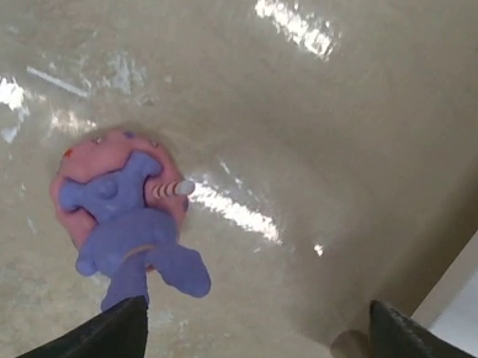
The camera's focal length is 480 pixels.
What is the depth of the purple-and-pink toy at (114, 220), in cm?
22.1
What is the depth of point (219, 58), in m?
0.22
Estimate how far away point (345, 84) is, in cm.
23.2
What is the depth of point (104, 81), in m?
0.21
